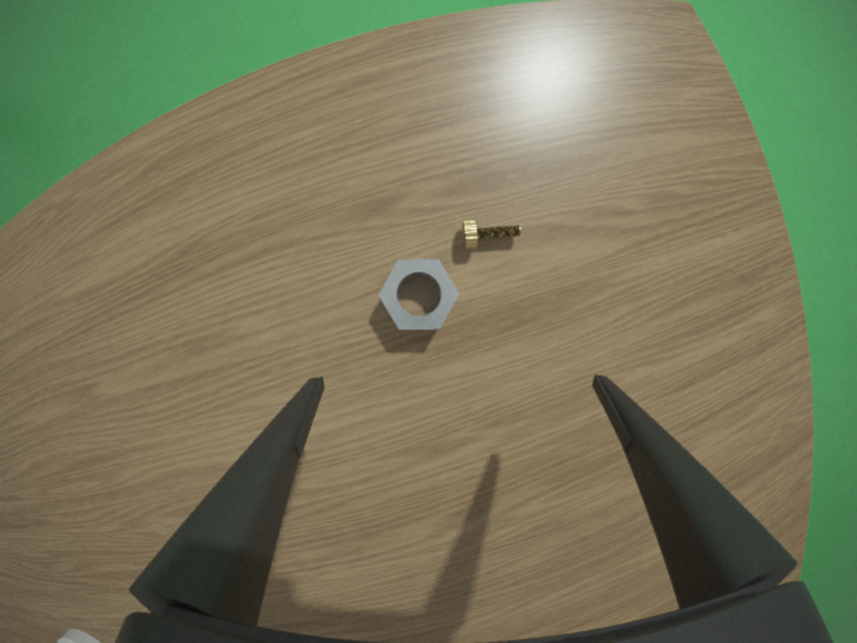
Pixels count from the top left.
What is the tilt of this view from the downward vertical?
~2°

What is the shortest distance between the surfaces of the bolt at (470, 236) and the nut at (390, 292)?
~15 mm

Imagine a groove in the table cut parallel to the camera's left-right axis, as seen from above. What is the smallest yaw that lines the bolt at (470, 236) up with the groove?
~6°

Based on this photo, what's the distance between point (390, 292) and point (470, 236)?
~46 mm

